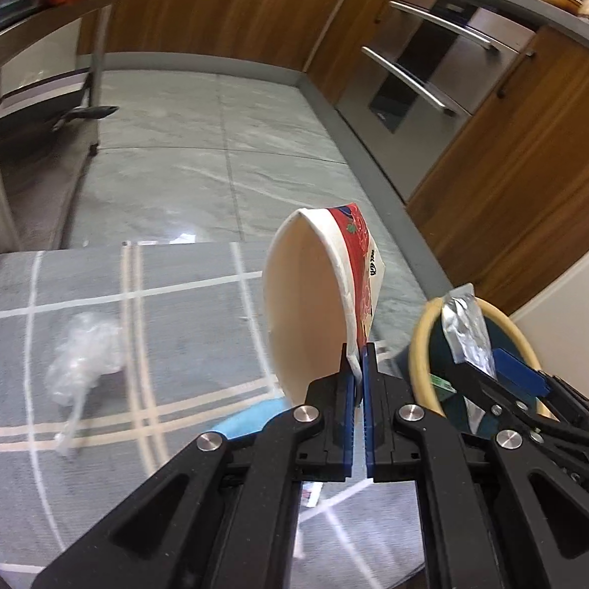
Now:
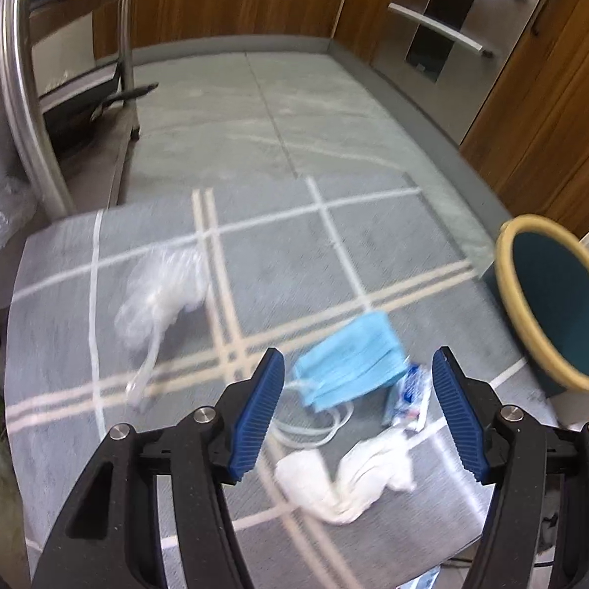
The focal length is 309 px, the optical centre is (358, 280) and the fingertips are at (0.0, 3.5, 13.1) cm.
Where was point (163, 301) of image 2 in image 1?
[84, 369]
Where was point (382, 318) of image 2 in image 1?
[282, 403]
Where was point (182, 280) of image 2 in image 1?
[102, 352]
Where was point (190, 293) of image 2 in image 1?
[108, 364]
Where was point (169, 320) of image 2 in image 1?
[90, 385]
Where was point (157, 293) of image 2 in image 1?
[80, 361]
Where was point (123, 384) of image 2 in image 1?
[53, 433]
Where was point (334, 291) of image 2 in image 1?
[243, 368]
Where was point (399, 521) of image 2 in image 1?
[292, 581]
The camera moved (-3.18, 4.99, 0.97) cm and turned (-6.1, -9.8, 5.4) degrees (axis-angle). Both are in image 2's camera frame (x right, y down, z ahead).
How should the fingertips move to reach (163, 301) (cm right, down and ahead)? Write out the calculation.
Same point in image 1: (84, 369)
Lens distortion: too large to triangulate
Depth by eye ~ 18.1 cm
Right of the camera ~ -13.5 cm
Down from the camera ~ 1.4 cm
From the fingertips = (right, down, depth) - fingertips = (-13.5, 1.4, 18.1) - (0.0, 3.5, 13.1) = (-13.5, -2.1, 5.0) cm
Is that point where the fingertips would close? no
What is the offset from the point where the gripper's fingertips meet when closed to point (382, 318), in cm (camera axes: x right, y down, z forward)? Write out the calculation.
Same point in image 1: (282, 403)
Lens distortion: too large to triangulate
Depth by eye ~ 22.9 cm
Right of the camera = (x - centre x) * depth / focal length = (382 - 358) * 22.9 / 309 = 1.8 cm
Down from the camera = (y - centre y) * depth / focal length = (318 - 280) * 22.9 / 309 = 2.8 cm
From the fingertips = (right, down, depth) - fingertips = (1.8, 2.8, 22.9) - (0.0, 3.5, 13.1) = (1.8, -0.7, 9.8) cm
Is that point where the fingertips would close? no
